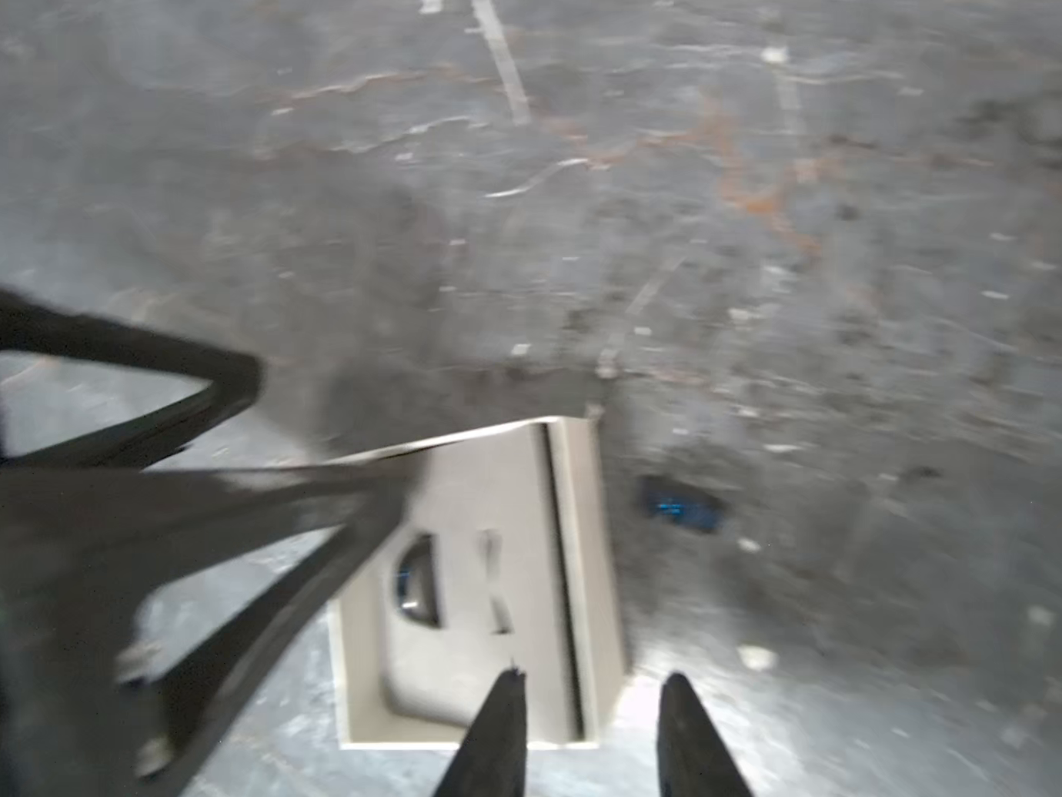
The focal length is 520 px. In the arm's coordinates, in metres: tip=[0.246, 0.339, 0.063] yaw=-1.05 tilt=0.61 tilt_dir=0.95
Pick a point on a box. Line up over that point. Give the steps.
Box: pixel (482, 589)
Spot straight below the gripper: (652, 610)
Gap right in the image ≈ -0.036 m
Gap up in the image ≈ 0.010 m
Image right, in the arm's axes = (cos(yaw), sin(yaw)) = (cos(-1.05), sin(-1.05)) = (0.498, -0.867)
Image up, in the arm's axes = (-sin(yaw), cos(yaw)) = (0.867, 0.498)
Move = gap right × image right + gap up × image up = -0.036 × (0.498, -0.867) + 0.010 × (0.867, 0.498) = (-0.009, 0.036) m
Goal = tip + move = (0.246, 0.339) + (-0.009, 0.036) = (0.237, 0.375) m
Distance to move = √((-0.009)² + 0.036²) = 0.037 m
Lined up to begin with (within 0.02 m)? 0.037 ≥ 0.02, so no
